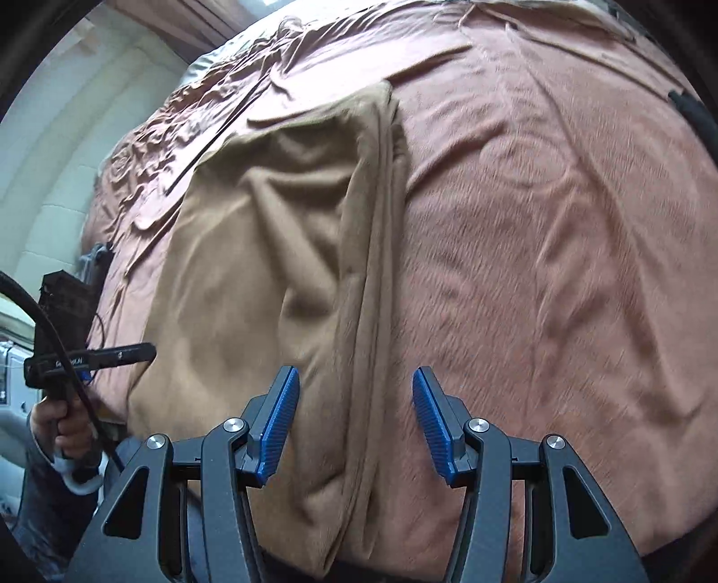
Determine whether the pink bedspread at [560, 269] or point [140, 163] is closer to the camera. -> The pink bedspread at [560, 269], it seems.
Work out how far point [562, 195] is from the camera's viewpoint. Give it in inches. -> Point [562, 195] sits about 4.6 inches away.
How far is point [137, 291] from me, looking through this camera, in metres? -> Roughly 0.316 metres.
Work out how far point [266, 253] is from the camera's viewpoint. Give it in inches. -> Approximately 6.9 inches.
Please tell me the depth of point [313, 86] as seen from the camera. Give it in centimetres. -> It's 29.4 centimetres away.
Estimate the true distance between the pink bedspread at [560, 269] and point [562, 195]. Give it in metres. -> That's roughly 0.046 metres.
